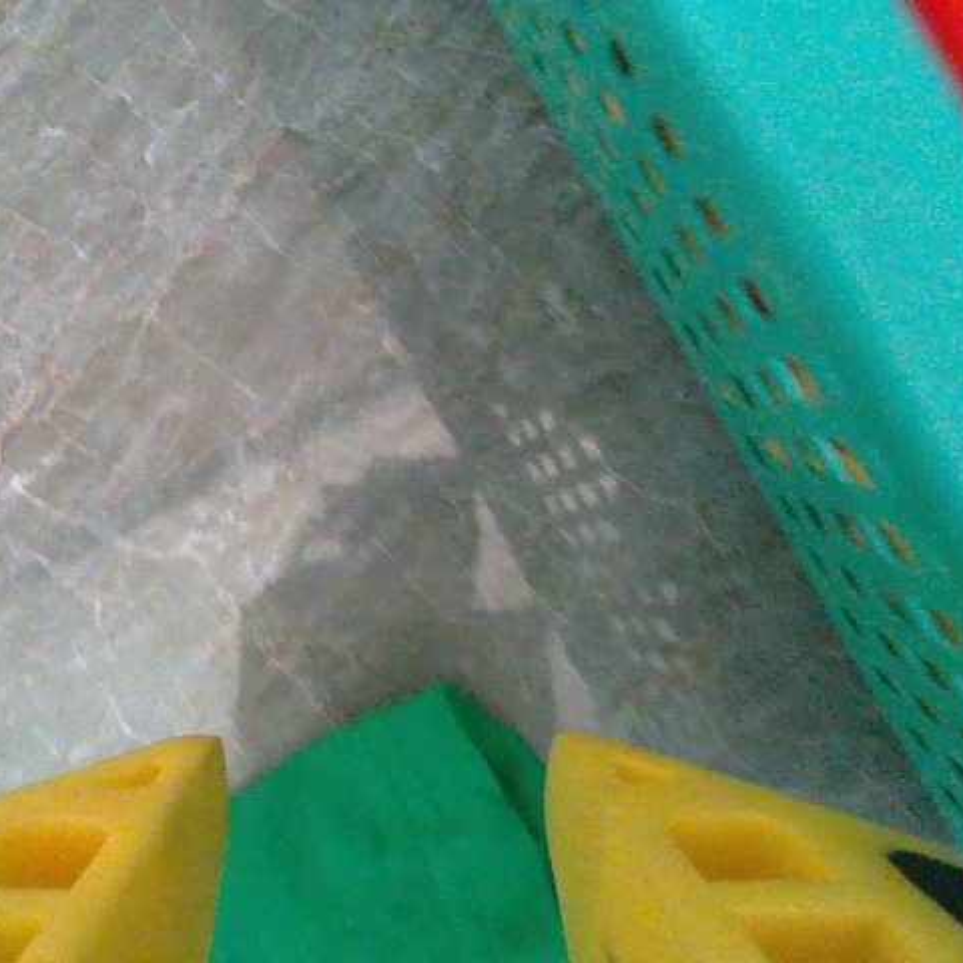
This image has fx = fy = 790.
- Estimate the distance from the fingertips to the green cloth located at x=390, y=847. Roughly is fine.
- 0.06 m
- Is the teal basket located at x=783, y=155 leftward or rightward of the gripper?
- Right
